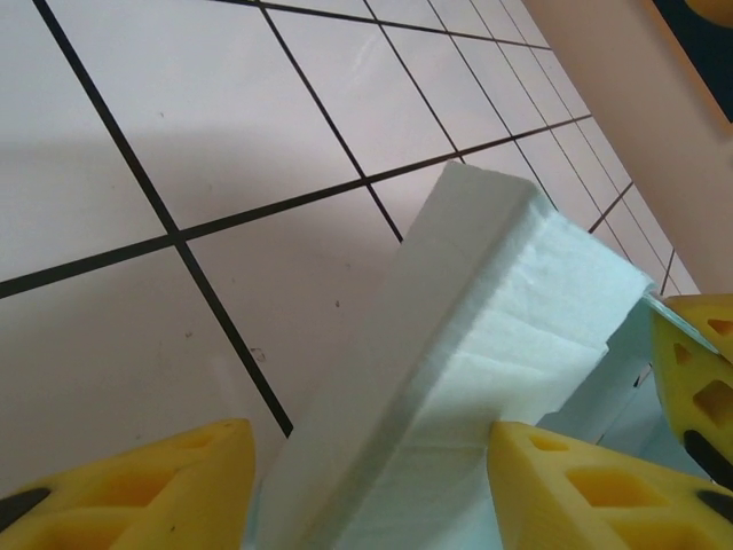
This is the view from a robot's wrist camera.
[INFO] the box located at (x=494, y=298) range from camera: 8 cm
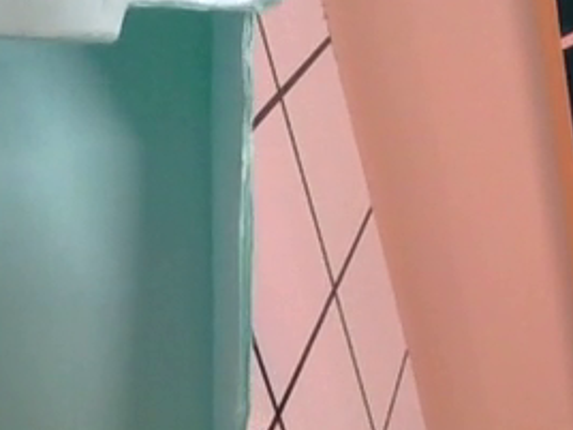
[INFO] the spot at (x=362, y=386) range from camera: 44 cm
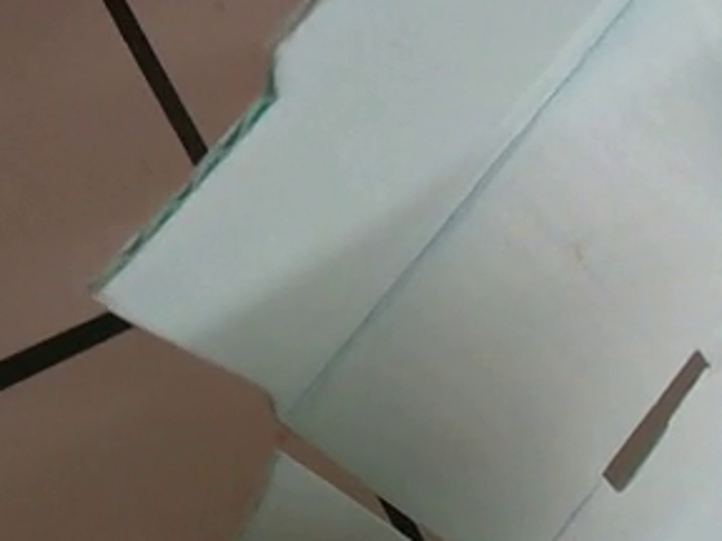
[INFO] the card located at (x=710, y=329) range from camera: 12 cm
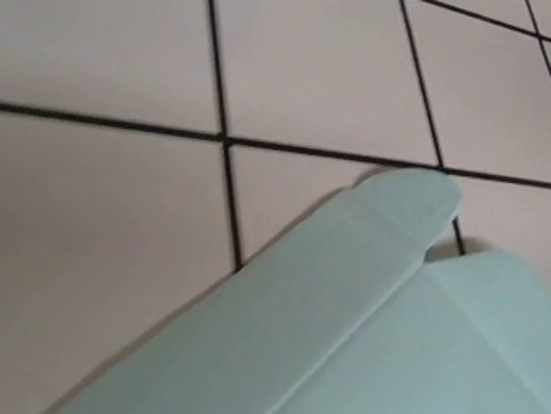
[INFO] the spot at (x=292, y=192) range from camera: 24 cm
